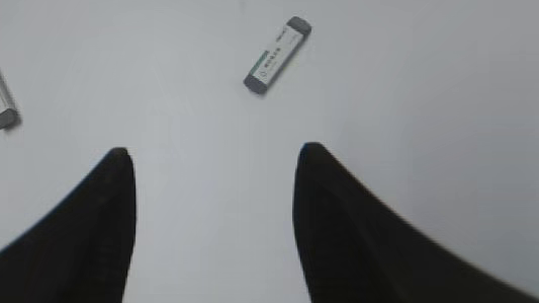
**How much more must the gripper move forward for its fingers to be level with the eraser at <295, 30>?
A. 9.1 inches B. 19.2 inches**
A

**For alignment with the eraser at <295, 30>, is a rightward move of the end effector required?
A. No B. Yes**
B

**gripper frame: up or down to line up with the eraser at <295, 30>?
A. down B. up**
A

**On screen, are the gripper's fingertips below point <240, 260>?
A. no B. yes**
A

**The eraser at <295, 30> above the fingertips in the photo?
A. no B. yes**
B

